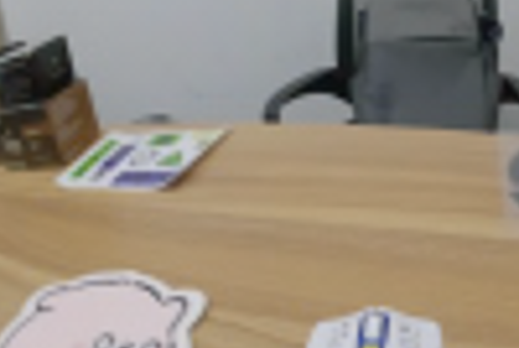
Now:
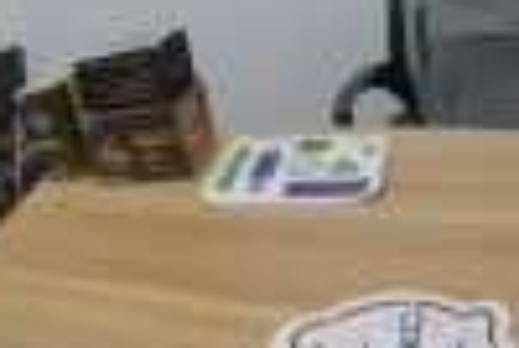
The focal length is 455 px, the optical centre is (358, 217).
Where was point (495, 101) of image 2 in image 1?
[432, 107]
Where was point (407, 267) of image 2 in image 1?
[155, 252]
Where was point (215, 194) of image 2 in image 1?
[68, 180]
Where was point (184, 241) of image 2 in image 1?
[28, 217]
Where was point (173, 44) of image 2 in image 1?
[50, 49]
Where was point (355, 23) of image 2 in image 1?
[328, 30]
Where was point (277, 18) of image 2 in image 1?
[254, 24]
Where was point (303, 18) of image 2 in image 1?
[278, 25]
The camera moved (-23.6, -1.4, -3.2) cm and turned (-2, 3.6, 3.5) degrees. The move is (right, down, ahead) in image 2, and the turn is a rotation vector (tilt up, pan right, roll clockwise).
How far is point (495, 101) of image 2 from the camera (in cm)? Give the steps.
In image 1: (432, 107)
Lens distortion: too large to triangulate
Depth ≈ 101.4 cm
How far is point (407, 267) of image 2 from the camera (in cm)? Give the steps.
In image 1: (155, 252)
Lens distortion: too large to triangulate
Depth ≈ 38.4 cm
